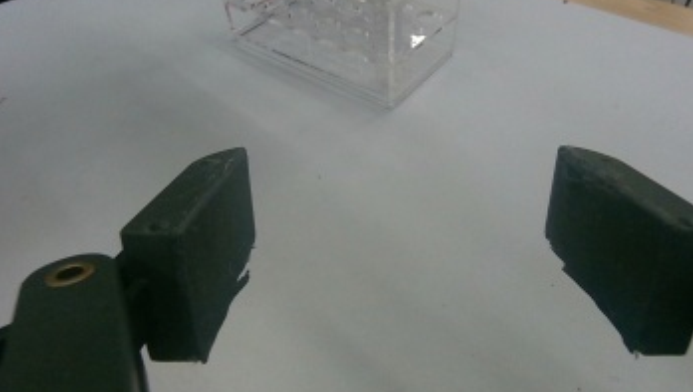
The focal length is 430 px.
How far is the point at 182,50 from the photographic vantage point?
33.5 cm

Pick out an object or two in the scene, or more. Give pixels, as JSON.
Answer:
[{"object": "clear rack", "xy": [347, 8]}]

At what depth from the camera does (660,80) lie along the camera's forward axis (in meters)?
0.285

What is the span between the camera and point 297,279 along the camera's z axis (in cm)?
20.3

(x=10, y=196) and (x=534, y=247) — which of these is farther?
(x=10, y=196)

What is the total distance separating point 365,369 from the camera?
0.175 metres

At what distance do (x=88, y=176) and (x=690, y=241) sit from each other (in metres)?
0.275

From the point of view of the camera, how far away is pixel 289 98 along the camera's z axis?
291mm

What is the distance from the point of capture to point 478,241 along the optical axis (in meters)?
0.211

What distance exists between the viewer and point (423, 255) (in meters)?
0.208

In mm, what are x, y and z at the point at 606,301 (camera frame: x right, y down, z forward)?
(51, 21, 83)

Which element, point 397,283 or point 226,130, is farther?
point 226,130

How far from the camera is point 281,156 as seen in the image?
256 mm

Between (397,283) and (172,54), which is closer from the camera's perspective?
(397,283)

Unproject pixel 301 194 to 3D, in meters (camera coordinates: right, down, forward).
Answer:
(-0.024, -0.001, 0.236)

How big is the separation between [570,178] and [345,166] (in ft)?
0.546

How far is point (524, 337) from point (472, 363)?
26 millimetres

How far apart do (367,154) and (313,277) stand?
8.5 centimetres
